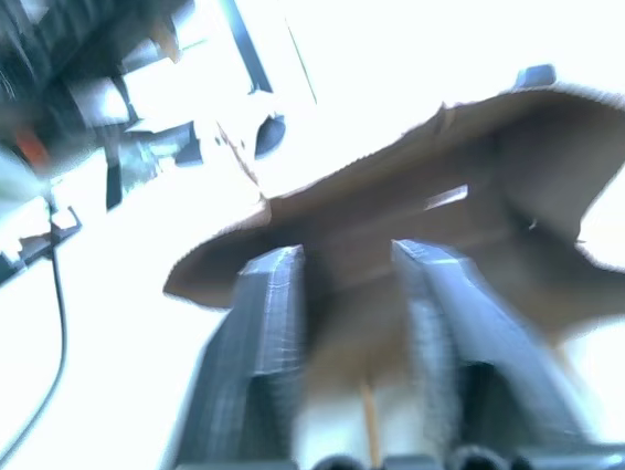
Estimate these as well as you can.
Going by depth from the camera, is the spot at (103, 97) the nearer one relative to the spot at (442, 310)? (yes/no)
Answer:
No.
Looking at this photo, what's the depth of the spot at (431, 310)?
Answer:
0.073 meters.
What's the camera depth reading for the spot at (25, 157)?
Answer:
0.141 meters.
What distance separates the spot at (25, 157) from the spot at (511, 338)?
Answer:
0.151 meters.
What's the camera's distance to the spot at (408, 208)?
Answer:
0.190 meters.
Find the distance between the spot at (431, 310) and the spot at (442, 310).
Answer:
0.002 meters.
